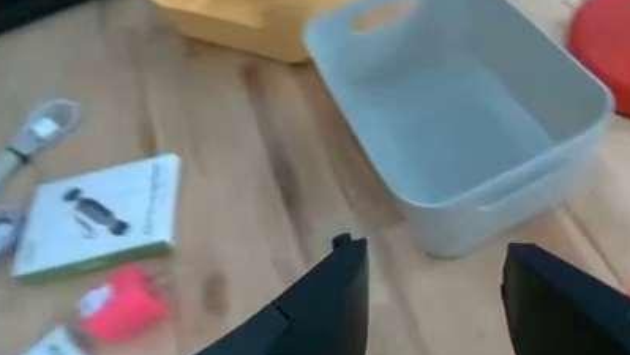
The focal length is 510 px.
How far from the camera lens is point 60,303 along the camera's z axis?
0.397m

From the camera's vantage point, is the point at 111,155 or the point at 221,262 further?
the point at 111,155

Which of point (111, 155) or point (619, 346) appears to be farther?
point (111, 155)

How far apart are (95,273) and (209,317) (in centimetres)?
10.5

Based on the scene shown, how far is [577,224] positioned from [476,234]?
2.85 inches

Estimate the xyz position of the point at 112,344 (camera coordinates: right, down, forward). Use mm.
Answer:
(-132, 111, 366)

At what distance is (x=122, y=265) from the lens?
1.317 ft

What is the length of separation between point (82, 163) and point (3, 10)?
0.946 feet

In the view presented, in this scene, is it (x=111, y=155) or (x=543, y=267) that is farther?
(x=111, y=155)

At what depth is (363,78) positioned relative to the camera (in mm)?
426

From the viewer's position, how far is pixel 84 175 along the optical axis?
1.464 feet

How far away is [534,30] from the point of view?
0.321 metres

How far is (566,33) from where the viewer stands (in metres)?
0.413

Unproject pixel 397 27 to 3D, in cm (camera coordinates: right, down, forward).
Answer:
(6.7, -12.2, 40.9)

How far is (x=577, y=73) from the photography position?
0.960 ft

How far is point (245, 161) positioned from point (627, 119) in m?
0.298

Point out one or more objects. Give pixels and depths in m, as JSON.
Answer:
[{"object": "grey bin", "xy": [455, 104], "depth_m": 0.399}]

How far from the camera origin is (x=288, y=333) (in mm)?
67
